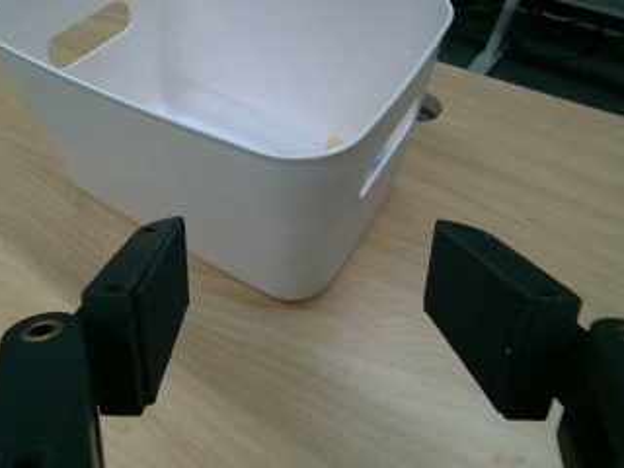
Could you figure out which of point (x=441, y=398) and point (x=125, y=236) is farther away? Point (x=125, y=236) is deeper.
So how far away from us is point (x=39, y=49) in this picture? Its depth is about 28.4 cm.
For the log: distance between point (x=162, y=203) and point (x=39, y=49)? roughly 15.1 cm
Point (x=151, y=357) — depth? That's 7.3 cm.
How far from the camera would you say point (x=158, y=412) is? The depth is 25.0 cm.
Which of these two is further from the camera: point (x=162, y=203), point (x=556, y=336)? The farther one is point (x=162, y=203).
how far is point (x=556, y=336) from point (x=151, y=357) in real life Roughly 6.9 cm.
